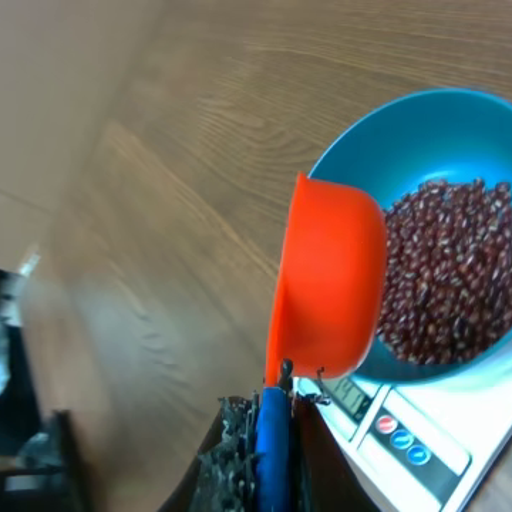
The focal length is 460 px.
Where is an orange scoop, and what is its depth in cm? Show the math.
Position in the image: (334, 246)
Endpoints: (315, 376), (346, 187)
Size in pixels = sqrt((346 - 315)**2 + (376 - 187)**2) = 192 px
Actual size ~ 5.5 cm
Depth = focal length * actual size / size in pixels = 460 * 5.5 / 192 = 13.2 cm
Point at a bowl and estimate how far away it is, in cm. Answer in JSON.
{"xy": [451, 134], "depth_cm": 28.4}
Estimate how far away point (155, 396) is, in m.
0.526
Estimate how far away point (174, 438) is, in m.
0.483
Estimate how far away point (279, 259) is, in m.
0.457
